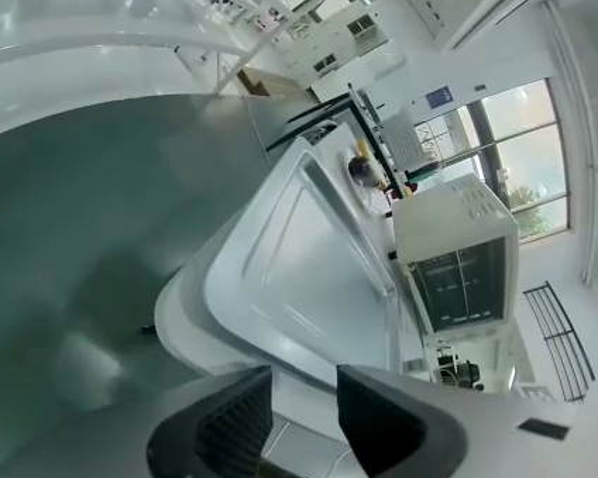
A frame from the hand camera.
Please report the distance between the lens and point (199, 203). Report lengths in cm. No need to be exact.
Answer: Approximately 100 centimetres.
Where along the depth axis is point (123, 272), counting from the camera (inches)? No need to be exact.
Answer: 25 inches from the camera.
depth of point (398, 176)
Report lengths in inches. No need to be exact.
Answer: It's roughly 69 inches from the lens.
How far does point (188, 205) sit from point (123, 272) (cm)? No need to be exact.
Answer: Roughly 43 centimetres.
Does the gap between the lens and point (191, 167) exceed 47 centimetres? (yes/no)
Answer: Yes.
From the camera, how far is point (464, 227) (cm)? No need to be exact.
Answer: It's 38 centimetres away.
